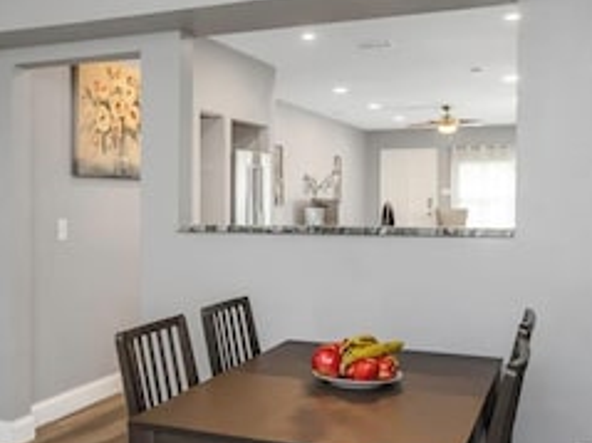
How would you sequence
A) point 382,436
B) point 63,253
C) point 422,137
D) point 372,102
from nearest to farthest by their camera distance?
point 382,436 < point 63,253 < point 372,102 < point 422,137

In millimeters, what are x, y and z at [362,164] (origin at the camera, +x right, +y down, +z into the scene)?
(947, -850, 11068)

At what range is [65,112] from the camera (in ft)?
14.4

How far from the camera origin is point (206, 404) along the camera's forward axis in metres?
2.06

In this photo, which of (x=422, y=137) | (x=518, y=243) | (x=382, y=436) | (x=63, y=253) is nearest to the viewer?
(x=382, y=436)

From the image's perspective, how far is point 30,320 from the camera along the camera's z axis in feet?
13.3

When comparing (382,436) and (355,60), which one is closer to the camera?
(382,436)

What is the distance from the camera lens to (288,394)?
2.20 meters

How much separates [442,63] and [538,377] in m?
3.85

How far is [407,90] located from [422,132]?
11.7ft

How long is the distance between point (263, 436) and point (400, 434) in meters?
0.33

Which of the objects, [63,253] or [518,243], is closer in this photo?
[518,243]

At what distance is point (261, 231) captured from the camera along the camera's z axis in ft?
11.0

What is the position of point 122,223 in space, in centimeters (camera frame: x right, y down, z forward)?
(-121, 1, 501)

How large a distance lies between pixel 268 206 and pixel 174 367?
400 centimetres

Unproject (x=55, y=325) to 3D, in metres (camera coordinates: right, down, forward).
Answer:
(-1.47, 0.63, 4.39)

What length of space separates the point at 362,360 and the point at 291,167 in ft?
20.4

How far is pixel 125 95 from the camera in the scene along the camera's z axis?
16.3ft

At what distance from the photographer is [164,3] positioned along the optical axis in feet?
10.3

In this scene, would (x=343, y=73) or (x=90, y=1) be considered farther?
(x=343, y=73)

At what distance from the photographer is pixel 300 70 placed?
20.4ft

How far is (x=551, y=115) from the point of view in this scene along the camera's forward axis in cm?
289

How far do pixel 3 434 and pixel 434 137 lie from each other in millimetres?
8390
